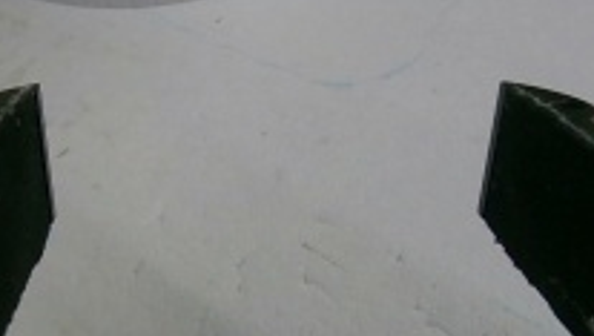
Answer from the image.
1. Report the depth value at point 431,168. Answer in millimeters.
About 205 mm
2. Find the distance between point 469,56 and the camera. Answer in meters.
About 0.246 m
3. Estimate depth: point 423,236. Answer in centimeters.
About 18.7 cm
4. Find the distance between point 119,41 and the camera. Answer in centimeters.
About 23.3 cm
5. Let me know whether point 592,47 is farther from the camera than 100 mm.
Yes
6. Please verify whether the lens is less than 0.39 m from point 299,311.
Yes
